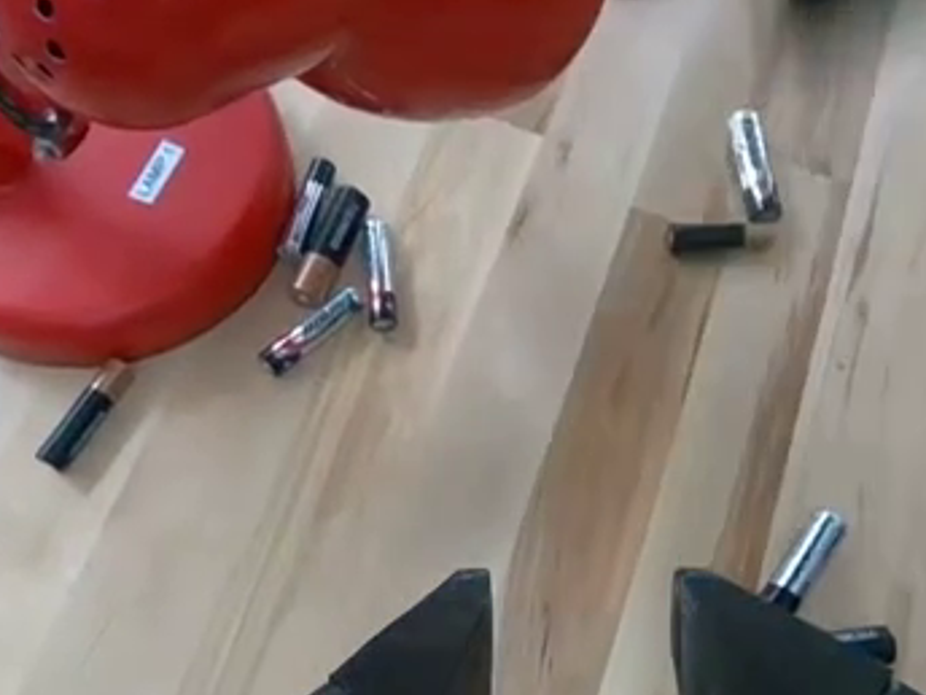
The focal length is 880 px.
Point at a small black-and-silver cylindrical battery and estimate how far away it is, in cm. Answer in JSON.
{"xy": [278, 356], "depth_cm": 31.3}
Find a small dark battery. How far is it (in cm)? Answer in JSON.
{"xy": [92, 402], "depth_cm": 29.9}
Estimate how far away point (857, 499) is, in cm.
33.0
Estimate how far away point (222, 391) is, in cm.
31.5
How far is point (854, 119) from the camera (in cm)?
38.8
